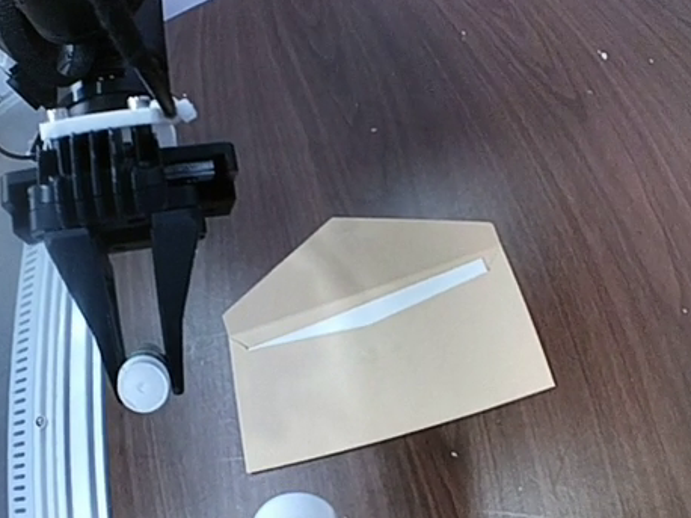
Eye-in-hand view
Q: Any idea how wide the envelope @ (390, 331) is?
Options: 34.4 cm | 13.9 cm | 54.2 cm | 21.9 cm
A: 21.9 cm
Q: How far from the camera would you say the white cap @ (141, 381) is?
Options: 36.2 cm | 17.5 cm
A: 17.5 cm
